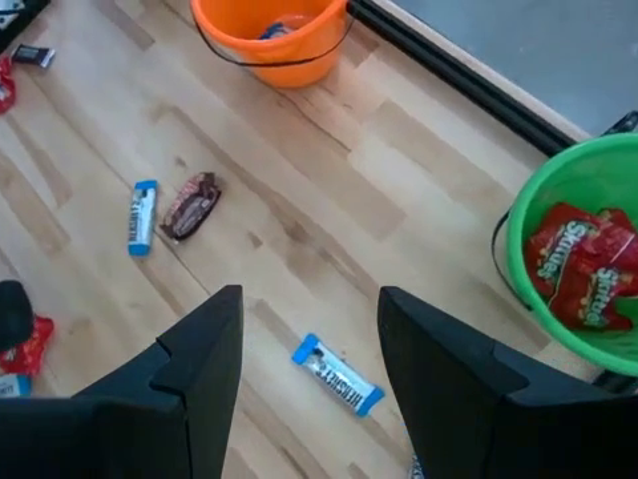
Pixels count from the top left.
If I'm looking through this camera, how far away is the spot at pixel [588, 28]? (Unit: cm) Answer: The camera is 133.9 centimetres from the spot at pixel [588, 28].
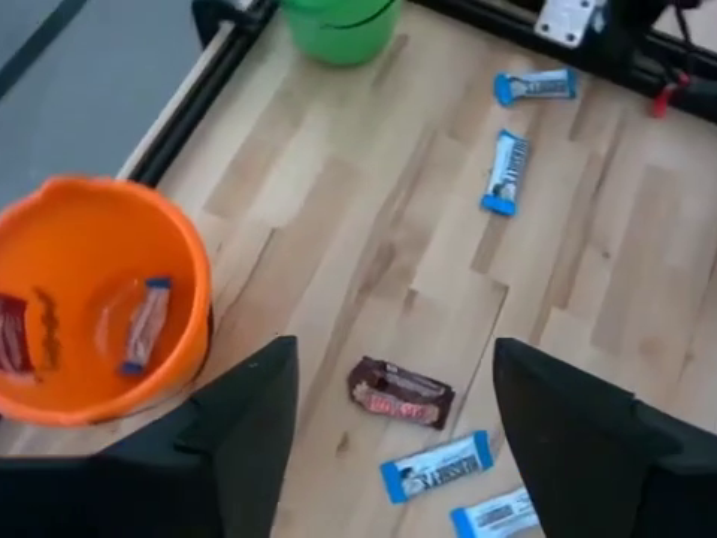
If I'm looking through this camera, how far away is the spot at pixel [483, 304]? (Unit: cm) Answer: The camera is 46.2 centimetres from the spot at pixel [483, 304].
